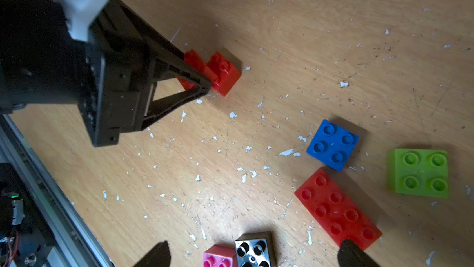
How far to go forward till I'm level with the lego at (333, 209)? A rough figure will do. approx. 0.05m
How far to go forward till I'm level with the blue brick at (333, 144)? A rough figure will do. approx. 0.08m
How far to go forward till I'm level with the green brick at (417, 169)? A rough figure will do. approx. 0.06m
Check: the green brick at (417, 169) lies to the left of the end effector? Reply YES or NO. NO
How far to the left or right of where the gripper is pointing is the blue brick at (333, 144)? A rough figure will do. right 0.07m
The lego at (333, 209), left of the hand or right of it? right
